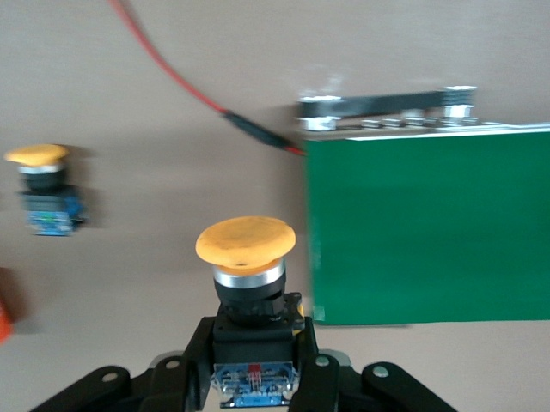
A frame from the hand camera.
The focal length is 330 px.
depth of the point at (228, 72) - 26.9 centimeters.
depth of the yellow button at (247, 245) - 12.7 centimeters.
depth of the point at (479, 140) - 21.1 centimeters.
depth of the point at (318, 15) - 25.1 centimeters.
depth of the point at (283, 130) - 28.4 centimeters.
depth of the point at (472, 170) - 21.8 centimeters.
